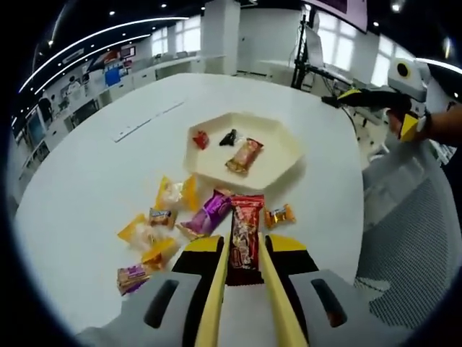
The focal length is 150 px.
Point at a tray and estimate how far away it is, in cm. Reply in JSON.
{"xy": [285, 155], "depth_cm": 28.0}
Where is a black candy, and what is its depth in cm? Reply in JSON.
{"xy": [229, 136], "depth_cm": 29.9}
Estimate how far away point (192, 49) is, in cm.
352.2
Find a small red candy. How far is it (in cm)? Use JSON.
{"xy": [201, 139], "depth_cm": 27.9}
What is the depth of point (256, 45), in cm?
338.0
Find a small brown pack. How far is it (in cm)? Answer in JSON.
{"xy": [132, 277], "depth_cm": 10.5}
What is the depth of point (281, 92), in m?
0.595
